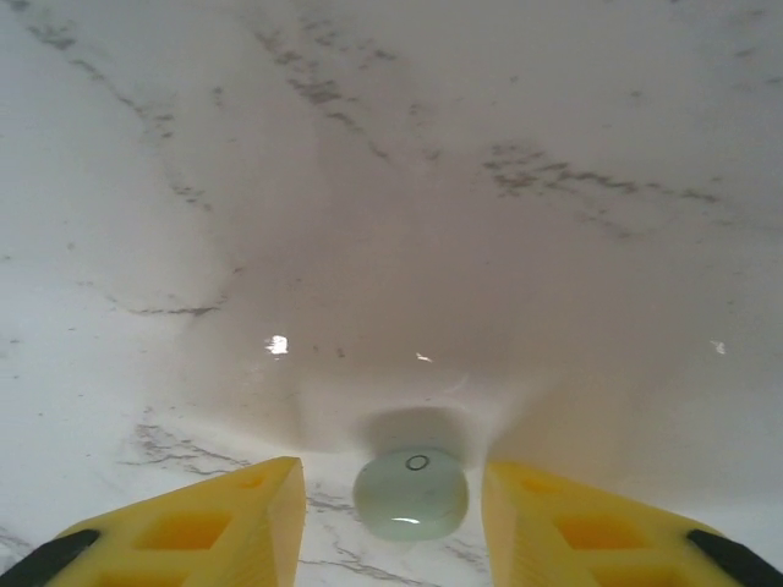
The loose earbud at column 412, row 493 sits 0.7 cm from the gripper's fingertips.
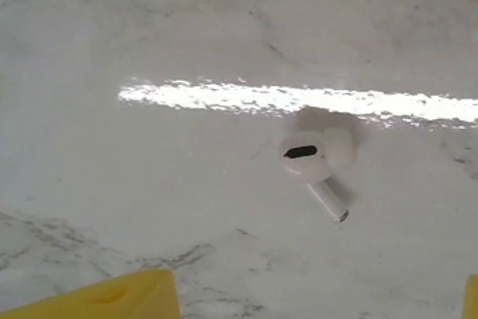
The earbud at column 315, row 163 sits 6.3 cm from the gripper's fingertips.
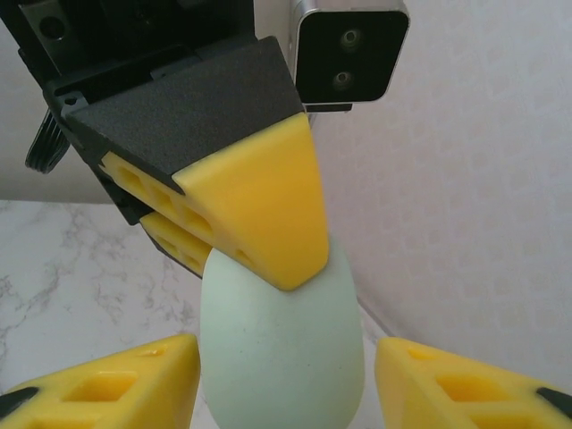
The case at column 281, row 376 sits 1.1 cm from the gripper's fingertips.
